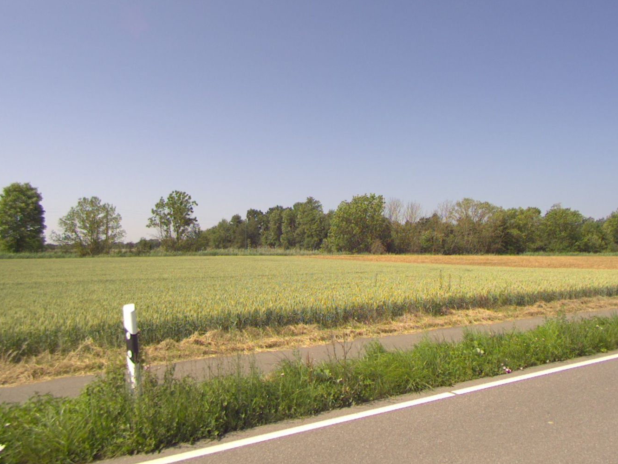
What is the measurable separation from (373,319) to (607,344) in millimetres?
4963

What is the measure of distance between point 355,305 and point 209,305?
3659mm

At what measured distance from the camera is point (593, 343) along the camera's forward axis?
24.0 feet

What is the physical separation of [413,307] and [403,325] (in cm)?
217

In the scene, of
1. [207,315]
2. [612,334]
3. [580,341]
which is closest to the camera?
[580,341]

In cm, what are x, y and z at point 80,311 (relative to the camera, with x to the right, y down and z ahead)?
(-461, 154, 901)

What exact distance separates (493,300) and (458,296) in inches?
59.4

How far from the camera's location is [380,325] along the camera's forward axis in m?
10.1

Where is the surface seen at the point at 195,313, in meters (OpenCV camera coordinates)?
(-2.40, 1.64, 9.49)

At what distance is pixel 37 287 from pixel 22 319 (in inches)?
344

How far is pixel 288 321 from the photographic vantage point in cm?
1018

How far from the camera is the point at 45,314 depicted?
904 centimetres

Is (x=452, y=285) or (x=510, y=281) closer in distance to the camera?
(x=452, y=285)

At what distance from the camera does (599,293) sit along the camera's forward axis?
56.1 ft

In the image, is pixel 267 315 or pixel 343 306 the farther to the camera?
pixel 343 306

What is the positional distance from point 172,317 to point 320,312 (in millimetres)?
3583

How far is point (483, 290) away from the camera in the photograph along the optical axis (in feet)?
47.0

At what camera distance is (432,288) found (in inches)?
556

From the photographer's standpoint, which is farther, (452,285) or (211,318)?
(452,285)

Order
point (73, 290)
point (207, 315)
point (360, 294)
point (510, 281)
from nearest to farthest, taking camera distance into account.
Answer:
point (207, 315) < point (360, 294) < point (73, 290) < point (510, 281)

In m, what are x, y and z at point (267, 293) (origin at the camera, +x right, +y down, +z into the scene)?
(-1.18, 1.63, 12.70)

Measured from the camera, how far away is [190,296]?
39.2 feet

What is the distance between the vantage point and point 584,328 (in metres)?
7.46
